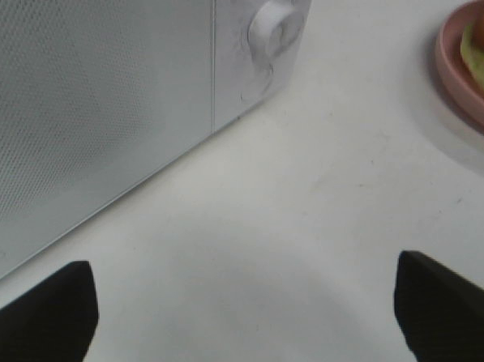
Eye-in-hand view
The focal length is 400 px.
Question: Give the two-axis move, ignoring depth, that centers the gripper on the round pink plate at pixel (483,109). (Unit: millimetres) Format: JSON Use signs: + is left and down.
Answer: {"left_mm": -211, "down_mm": -3}

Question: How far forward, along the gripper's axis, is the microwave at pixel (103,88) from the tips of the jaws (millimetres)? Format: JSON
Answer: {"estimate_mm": 107}

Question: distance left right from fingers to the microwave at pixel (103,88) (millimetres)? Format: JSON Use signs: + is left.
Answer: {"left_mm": 69}

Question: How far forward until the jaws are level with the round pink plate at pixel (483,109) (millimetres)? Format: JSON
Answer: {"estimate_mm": 240}

